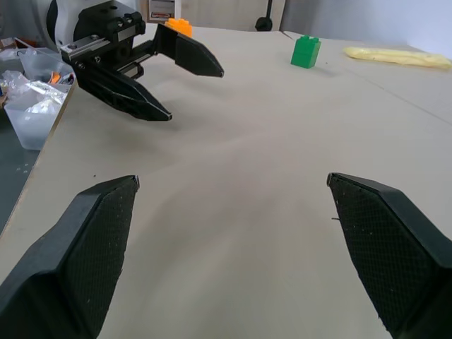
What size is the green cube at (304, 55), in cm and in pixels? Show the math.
True span ≈ 4.7 cm
Edges: (302, 67), (309, 36)
Span in pixels = sqrt((309 - 302)^2 + (67 - 36)^2) = 32 px
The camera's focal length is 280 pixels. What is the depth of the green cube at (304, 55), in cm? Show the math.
Distance = focal length * true span / span in pixels = 280 * 4.7 / 32 = 41.1 cm
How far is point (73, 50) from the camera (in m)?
0.194
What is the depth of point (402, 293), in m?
0.064
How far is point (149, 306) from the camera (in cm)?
10.5
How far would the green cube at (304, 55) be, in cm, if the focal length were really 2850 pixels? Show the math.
Distance = focal length * true span / span in pixels = 2850 * 4.7 / 32 = 418.6 cm
